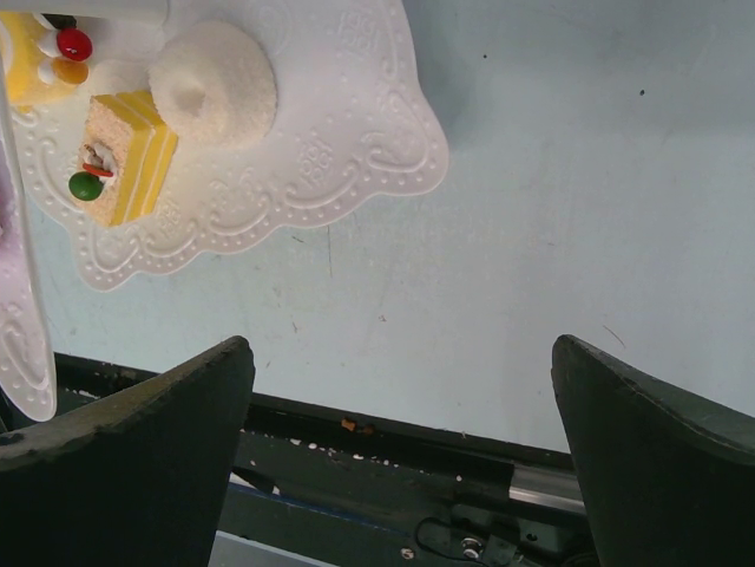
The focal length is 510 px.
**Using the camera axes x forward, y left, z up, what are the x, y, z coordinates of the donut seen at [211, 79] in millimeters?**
(219, 83, 89)

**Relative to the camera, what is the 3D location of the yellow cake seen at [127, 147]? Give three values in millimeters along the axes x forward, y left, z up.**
(240, 131, 65)

